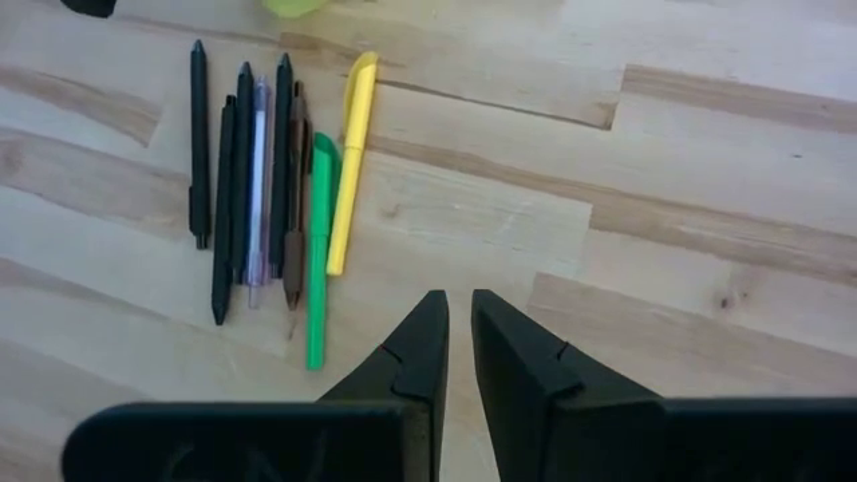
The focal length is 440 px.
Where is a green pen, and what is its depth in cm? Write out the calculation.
Pixel: (326, 155)
Edges: (315, 369), (328, 137)
Size in the image = √((328 - 315)² + (369 - 137)²) = 232 px
Physical size ≈ 13.4 cm
Distance = focal length · physical size / size in the image = 440 · 13.4 / 232 = 25.4 cm
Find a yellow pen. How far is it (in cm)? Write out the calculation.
Pixel: (362, 78)
Edges: (331, 275), (365, 53)
Size in the image = √((365 - 331)² + (275 - 53)²) = 225 px
Physical size ≈ 14.0 cm
Distance = focal length · physical size / size in the image = 440 · 14.0 / 225 = 27.4 cm
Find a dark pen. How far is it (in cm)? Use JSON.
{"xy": [201, 189], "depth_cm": 27.0}
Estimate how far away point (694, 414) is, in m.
0.035
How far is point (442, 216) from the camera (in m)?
0.250
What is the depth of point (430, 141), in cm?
26.0
